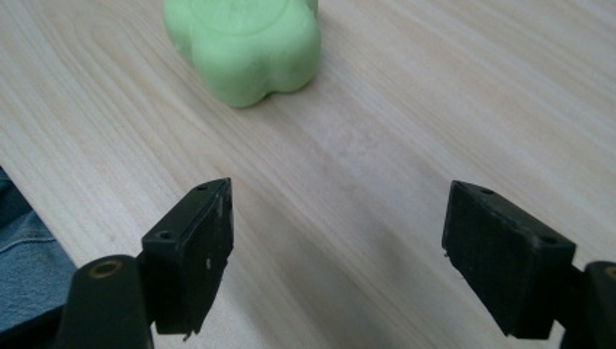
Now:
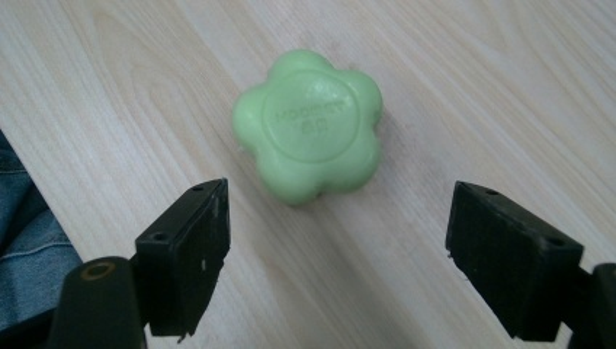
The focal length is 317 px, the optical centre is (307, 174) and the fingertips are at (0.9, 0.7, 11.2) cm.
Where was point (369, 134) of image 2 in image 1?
[301, 4]
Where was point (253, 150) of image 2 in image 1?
[186, 39]
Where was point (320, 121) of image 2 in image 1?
out of view
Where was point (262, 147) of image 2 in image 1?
[192, 30]
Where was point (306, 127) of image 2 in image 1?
[234, 3]
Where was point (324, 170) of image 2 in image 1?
[258, 42]
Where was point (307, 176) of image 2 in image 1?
[240, 49]
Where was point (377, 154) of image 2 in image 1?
[312, 24]
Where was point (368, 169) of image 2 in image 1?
[304, 35]
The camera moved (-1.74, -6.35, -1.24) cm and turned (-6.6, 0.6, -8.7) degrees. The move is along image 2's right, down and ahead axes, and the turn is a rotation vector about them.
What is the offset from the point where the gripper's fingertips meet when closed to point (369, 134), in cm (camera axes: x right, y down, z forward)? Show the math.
Same point in image 1: (301, 4)
Lens distortion: small
With the camera's turn undone = (301, 4) rotated by (6.6, -0.6, 8.7) degrees = (328, -45)
Parallax in y = -45 - 134 = -179 px
Pixels from centre = -45 - 174 = -219 px
Depth = (focal length · move down - pixels from centre · move ahead) / parallax = (317 · (-6.35) - (-219) · (-1.24)) / (-179) = (-2012.95 - 271.56) / (-179) = -2284.51 / (-179) = 12.8 cm
Right of the camera = (x - centre x) · depth / focal length = (369 - 307) · 12.8 / 317 = 2.5 cm
Down from the camera = (y - centre y) · depth / focal length = (134 - 174) · 12.8 / 317 = -1.6 cm
From the fingertips = (right, down, depth) - fingertips = (2.5, -1.6, 12.8) - (0.9, 0.7, 11.2) = (1.6, -2.3, 1.6) cm
Is that point where the fingertips would close? no
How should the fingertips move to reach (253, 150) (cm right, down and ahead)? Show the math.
Same point in image 1: (186, 39)
Lens distortion: small
With the camera's turn undone = (186, 39) rotated by (6.6, -0.6, 8.7) degrees = (201, -26)
Parallax in y = -26 - 150 = -176 px
Pixels from centre = -26 - 174 = -200 px
Depth = (focal length · move down - pixels from centre · move ahead) / parallax = (317 · (-6.35) - (-200) · (-1.24)) / (-176) = (-2012.95 - 248) / (-176) = -2260.95 / (-176) = 12.8 cm
Right of the camera = (x - centre x) · depth / focal length = (253 - 307) · 12.8 / 317 = -2.2 cm
Down from the camera = (y - centre y) · depth / focal length = (150 - 174) · 12.8 / 317 = -1.0 cm
From the fingertips = (right, down, depth) - fingertips = (-2.2, -1.0, 12.8) - (0.9, 0.7, 11.2) = (-3.1, -1.7, 1.6) cm
Is that point where the fingertips would close? no
